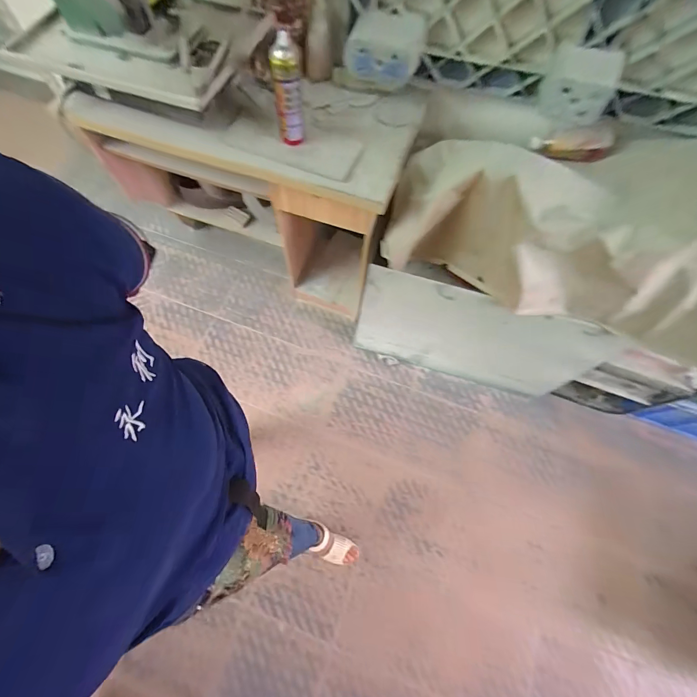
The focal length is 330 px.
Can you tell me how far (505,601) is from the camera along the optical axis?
114.4 centimetres

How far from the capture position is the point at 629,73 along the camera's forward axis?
840 millimetres

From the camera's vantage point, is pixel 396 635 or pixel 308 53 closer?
pixel 308 53

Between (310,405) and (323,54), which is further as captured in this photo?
(310,405)

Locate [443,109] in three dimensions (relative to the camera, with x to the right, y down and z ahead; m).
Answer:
(0.279, -0.703, 1.018)

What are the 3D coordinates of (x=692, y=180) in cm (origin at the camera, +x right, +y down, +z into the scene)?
(78.7, -38.3, 80.9)

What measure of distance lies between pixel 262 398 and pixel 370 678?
100.1 centimetres

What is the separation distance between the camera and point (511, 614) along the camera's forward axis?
3.709 ft

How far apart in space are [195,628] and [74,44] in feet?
5.72

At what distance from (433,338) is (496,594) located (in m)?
0.91

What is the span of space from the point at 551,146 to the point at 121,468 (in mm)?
1192

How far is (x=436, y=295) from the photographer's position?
1056 mm

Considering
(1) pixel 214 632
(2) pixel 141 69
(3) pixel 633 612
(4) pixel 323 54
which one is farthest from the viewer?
(3) pixel 633 612

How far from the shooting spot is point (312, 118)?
0.99m

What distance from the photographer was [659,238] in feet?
2.58

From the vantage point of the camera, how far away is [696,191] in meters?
0.80

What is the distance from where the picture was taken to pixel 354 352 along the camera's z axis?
1481mm

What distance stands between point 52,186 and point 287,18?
1.12 m

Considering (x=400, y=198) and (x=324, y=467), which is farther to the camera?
(x=324, y=467)

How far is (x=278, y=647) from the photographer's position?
103.6 cm

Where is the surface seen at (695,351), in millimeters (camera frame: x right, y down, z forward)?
(912, 10, 918)

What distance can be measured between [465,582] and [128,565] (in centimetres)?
127.9

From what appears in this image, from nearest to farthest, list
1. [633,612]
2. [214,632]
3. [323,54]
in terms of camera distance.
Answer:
[323,54]
[214,632]
[633,612]
